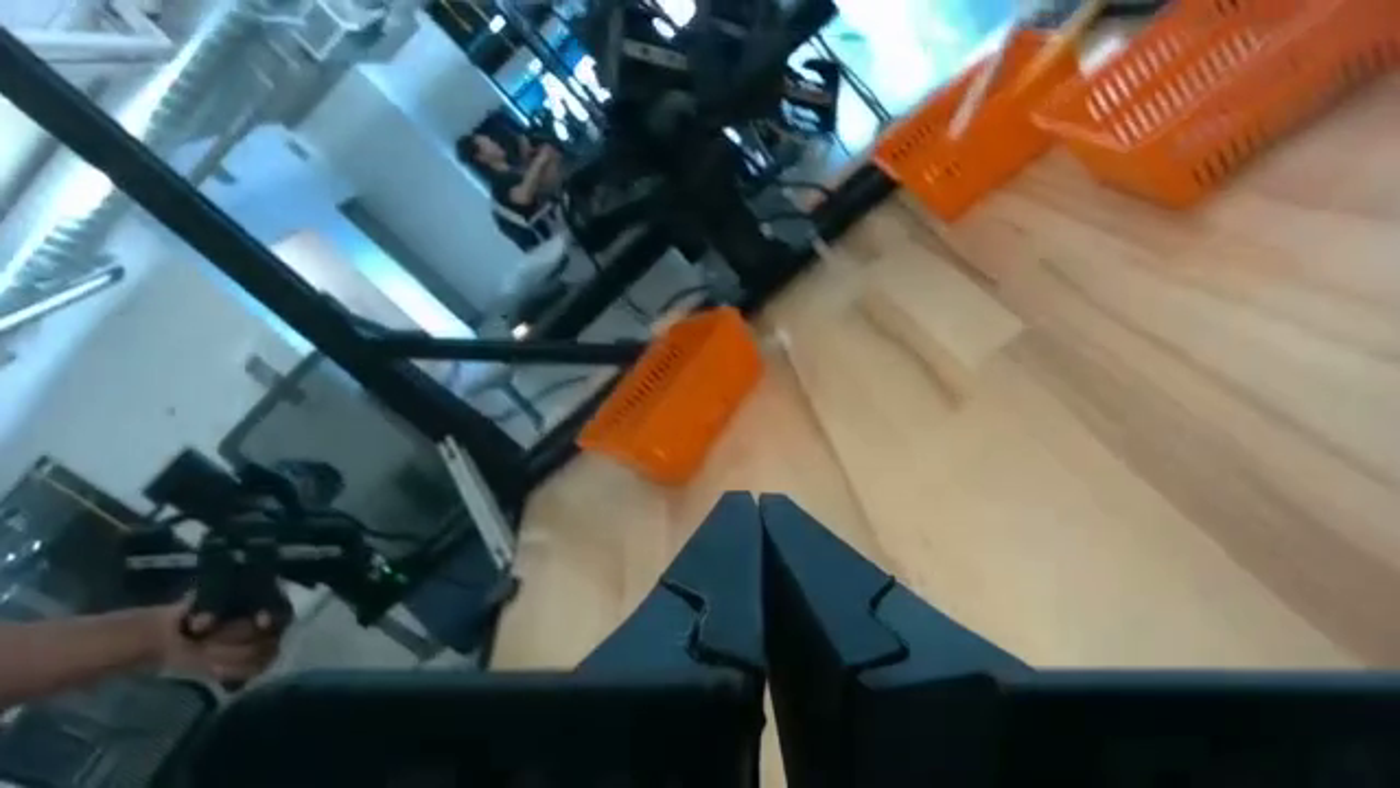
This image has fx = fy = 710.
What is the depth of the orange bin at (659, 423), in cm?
57.4
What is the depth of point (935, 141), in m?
0.620
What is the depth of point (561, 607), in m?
0.560
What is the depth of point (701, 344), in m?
0.641
